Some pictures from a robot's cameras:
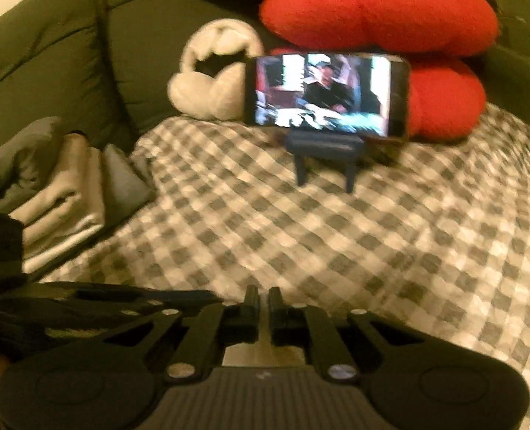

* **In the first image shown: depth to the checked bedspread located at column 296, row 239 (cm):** 23
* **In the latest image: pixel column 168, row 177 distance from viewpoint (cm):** 34
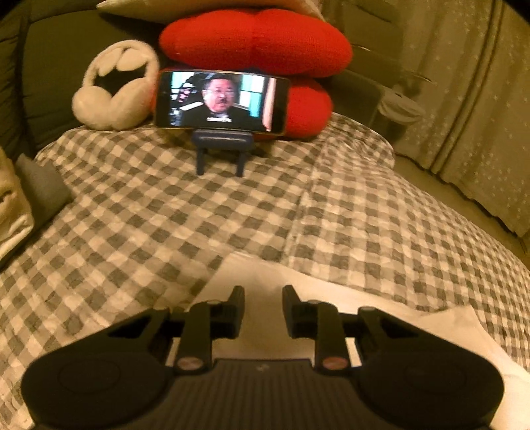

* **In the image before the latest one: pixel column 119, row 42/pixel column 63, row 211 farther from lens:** pixel column 119, row 42
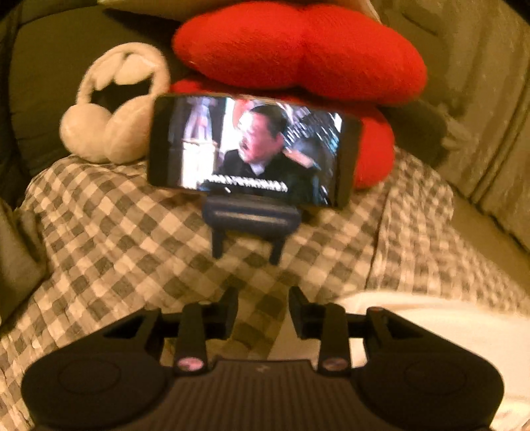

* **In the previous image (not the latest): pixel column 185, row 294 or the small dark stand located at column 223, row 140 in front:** pixel column 185, row 294
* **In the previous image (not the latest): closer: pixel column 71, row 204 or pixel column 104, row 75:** pixel column 71, row 204
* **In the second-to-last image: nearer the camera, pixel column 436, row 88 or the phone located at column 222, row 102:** phone located at column 222, row 102
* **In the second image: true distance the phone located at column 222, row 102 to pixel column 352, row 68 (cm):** 134
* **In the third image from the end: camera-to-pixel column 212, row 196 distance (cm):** 29
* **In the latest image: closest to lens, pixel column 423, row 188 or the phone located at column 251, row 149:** phone located at column 251, row 149
